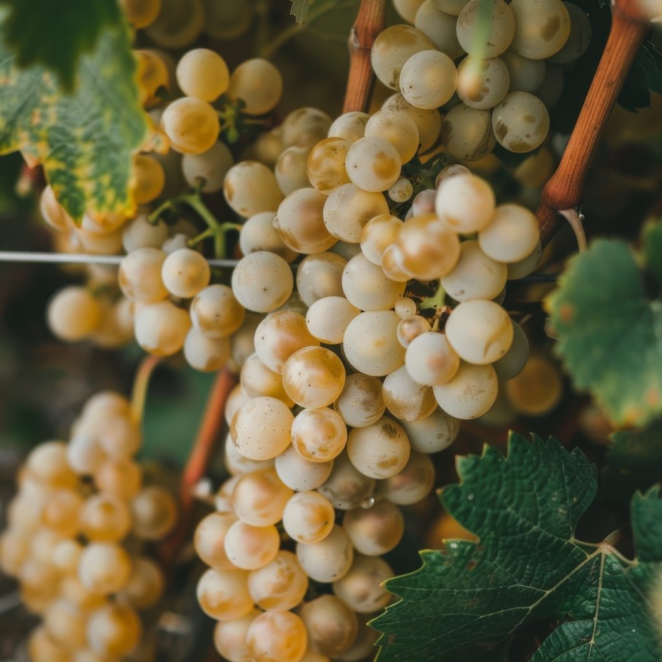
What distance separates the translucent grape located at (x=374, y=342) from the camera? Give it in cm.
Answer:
22.1 centimetres
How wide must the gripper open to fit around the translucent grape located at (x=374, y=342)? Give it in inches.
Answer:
0.6 inches
